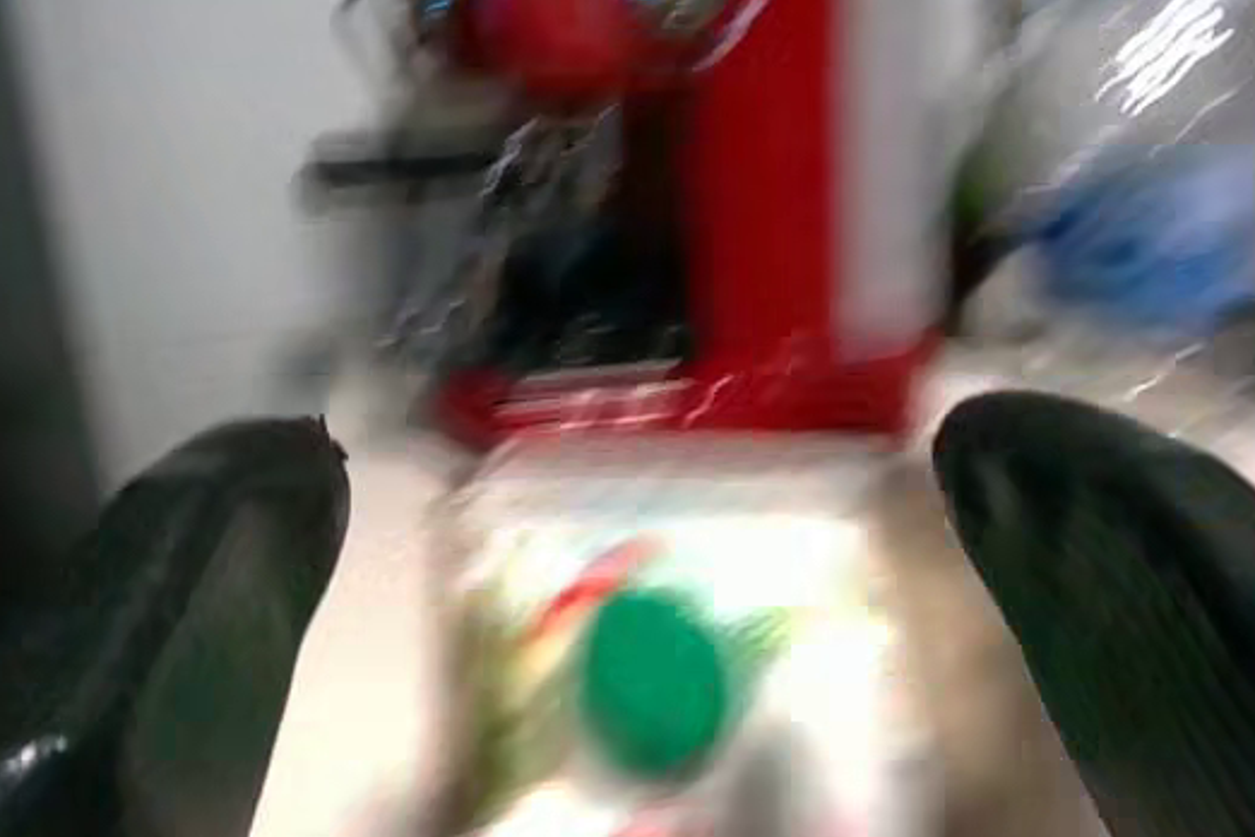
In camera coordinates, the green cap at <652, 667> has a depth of 161 millimetres.
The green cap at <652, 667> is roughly 24 millimetres across.
